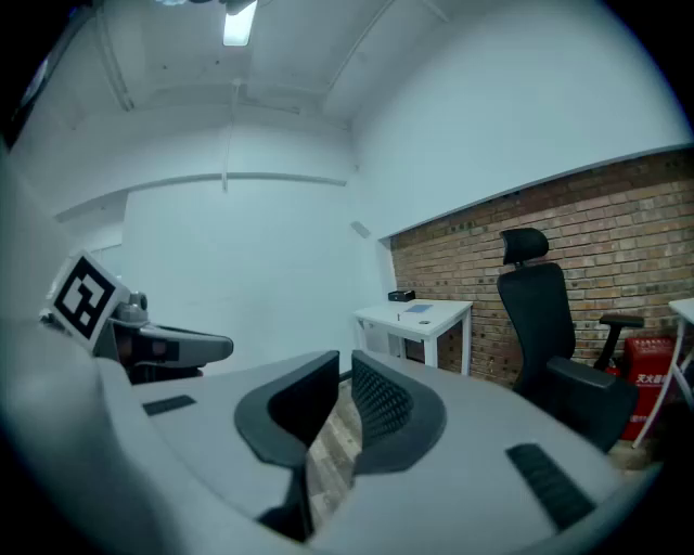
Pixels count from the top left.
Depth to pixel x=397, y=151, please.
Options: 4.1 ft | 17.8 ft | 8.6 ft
4.1 ft
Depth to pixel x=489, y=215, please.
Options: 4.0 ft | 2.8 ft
2.8 ft
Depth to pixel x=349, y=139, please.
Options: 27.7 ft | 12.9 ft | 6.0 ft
6.0 ft
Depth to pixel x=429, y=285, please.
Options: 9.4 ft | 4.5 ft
4.5 ft
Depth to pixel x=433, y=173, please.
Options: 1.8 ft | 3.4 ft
3.4 ft
